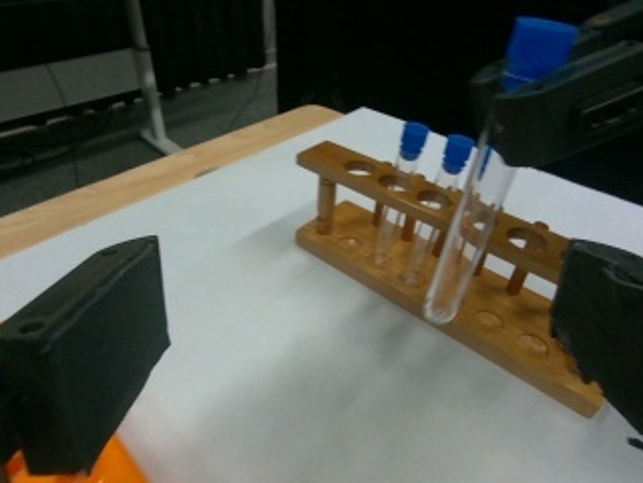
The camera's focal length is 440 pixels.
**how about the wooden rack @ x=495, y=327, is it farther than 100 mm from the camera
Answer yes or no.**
yes

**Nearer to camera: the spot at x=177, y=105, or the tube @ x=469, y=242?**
the tube @ x=469, y=242

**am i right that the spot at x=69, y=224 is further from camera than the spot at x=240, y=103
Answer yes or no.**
no

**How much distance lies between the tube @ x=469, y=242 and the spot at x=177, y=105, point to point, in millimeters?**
approx. 2293 mm

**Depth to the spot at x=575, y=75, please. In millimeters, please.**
approx. 117 mm

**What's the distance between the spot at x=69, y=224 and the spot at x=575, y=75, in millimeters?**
approx. 434 mm

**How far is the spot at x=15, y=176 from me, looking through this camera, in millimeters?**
approx. 1638 mm

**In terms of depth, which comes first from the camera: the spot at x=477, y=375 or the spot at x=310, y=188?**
the spot at x=477, y=375

